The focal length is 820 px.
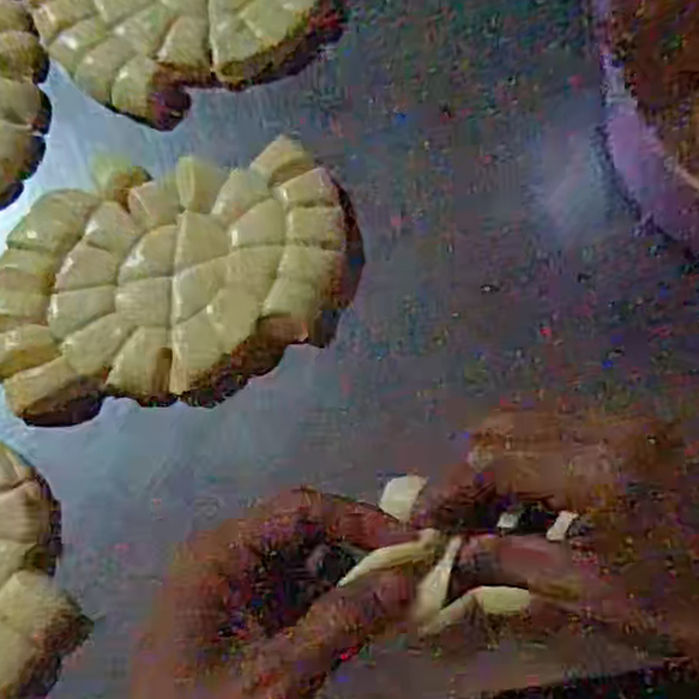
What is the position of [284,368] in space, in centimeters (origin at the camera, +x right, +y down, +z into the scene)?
(-4.3, 1.4, 53.9)

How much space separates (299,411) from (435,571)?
237 mm

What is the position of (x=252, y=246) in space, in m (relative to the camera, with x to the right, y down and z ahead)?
(-0.066, -0.068, 0.556)

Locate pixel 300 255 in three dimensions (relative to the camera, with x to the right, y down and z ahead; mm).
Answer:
(-33, -61, 555)

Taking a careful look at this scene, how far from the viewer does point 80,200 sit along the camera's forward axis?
0.569 m

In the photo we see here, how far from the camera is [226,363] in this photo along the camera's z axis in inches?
21.30

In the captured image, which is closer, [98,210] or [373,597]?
[373,597]

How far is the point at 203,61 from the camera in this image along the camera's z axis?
23.60 inches

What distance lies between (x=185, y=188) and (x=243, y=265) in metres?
0.069

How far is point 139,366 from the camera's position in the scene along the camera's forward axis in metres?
0.534

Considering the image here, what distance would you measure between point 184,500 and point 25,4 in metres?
0.381

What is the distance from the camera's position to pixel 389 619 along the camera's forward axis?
30.1cm

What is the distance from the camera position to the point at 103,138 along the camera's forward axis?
58.9cm

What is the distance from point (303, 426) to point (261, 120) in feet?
0.737

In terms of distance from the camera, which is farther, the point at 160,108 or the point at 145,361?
the point at 160,108

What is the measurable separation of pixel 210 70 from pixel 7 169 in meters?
0.161

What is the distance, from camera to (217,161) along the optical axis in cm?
57.4

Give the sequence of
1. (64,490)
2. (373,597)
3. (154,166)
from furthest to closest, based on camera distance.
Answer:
(154,166) → (64,490) → (373,597)

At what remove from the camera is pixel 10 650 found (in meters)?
0.481

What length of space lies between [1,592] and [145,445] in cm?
12.7

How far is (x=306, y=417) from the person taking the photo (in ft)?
1.734

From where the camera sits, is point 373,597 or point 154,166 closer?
point 373,597

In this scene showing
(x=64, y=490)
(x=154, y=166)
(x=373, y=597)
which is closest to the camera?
(x=373, y=597)
